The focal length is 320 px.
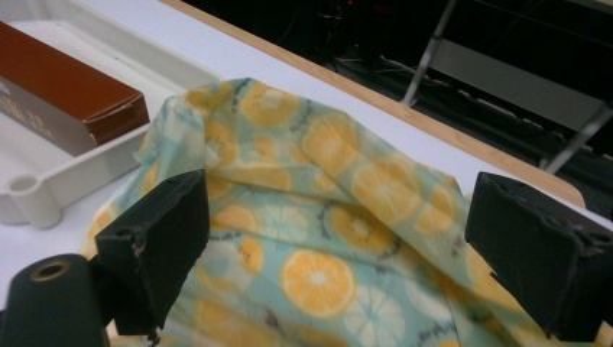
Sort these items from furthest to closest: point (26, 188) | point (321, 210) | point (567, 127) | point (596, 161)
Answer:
1. point (596, 161)
2. point (567, 127)
3. point (321, 210)
4. point (26, 188)

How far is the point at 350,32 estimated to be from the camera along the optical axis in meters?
1.893

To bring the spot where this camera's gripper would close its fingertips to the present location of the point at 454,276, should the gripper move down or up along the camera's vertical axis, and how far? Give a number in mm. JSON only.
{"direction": "down", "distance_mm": 54}

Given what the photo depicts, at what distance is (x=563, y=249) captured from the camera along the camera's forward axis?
62mm

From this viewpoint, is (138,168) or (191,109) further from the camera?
(138,168)

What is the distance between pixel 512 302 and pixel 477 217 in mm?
112

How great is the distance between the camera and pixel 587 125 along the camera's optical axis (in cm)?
134.9

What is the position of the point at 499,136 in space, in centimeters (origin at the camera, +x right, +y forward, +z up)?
(103.8, 167.5, 19.6)

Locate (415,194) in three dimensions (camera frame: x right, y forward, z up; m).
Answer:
(0.071, 0.202, -0.014)

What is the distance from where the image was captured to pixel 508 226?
7.6 cm

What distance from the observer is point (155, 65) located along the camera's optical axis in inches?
13.78

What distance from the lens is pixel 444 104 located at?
5.941 feet

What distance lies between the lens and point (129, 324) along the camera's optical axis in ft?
0.217

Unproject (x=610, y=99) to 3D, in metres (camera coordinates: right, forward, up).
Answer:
(1.262, 1.295, 0.307)

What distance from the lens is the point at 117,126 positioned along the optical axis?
224mm

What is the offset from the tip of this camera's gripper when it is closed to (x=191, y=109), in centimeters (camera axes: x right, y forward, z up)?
(-7.9, 8.0, 4.6)

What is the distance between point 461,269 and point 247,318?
129 mm

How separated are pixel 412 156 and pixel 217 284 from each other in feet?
0.803

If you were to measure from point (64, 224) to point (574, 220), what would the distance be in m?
0.265

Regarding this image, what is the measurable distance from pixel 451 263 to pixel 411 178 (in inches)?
2.22

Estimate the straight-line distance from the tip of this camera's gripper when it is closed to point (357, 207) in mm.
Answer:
156

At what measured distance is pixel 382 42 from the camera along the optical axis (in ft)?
5.929

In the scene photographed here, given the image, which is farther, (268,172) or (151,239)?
(268,172)

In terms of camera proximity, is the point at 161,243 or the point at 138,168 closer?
the point at 161,243

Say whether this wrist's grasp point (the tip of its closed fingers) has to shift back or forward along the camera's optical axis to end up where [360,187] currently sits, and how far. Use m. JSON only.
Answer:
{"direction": "forward", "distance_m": 0.109}

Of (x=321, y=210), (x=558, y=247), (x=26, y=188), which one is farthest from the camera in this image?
(x=321, y=210)
